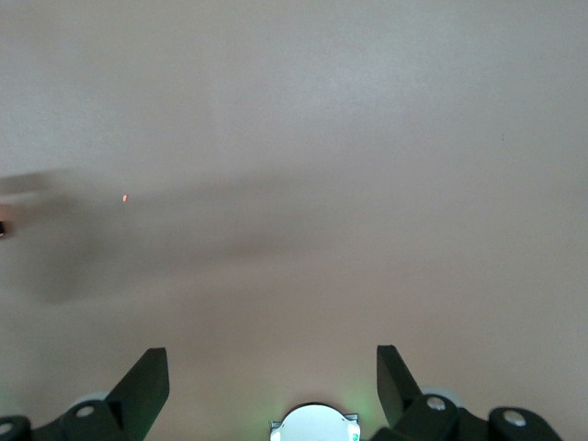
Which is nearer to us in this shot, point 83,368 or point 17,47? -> Point 17,47
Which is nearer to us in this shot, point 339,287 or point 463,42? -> Point 463,42
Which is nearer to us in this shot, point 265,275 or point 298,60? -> Point 298,60
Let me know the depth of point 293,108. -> 57.6 cm
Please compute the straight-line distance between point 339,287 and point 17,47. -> 66.2 cm
